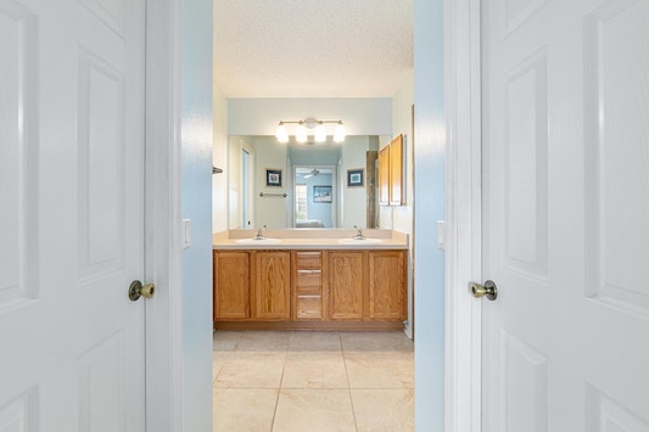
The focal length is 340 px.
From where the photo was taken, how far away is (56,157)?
712 millimetres

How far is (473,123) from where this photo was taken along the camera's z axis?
108cm

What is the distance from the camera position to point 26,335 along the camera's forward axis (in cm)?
65

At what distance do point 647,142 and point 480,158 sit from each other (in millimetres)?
515

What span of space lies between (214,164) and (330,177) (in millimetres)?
1205

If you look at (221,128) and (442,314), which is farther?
(221,128)

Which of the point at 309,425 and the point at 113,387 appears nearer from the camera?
the point at 113,387

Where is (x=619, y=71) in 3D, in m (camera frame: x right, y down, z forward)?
(0.55, -0.27, 0.62)

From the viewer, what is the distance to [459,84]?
3.58ft

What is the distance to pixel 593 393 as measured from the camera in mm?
693

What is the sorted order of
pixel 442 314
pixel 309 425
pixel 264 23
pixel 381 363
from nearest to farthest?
1. pixel 442 314
2. pixel 309 425
3. pixel 264 23
4. pixel 381 363

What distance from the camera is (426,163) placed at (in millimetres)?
1404

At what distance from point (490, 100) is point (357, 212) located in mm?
2606

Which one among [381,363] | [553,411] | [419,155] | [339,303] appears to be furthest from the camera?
[339,303]

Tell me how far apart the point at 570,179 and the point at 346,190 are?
9.51 feet

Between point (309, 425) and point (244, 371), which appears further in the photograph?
point (244, 371)

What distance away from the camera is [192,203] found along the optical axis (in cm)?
131

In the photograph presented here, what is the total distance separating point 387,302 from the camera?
3.09 m

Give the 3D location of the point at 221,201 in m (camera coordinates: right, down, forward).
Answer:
(-1.03, -0.15, 3.29)

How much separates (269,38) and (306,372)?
237cm

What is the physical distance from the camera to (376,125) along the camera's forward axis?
357cm

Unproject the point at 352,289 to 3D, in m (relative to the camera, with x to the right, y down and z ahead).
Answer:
(0.25, 0.66, 3.10)

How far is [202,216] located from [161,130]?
1.44 ft
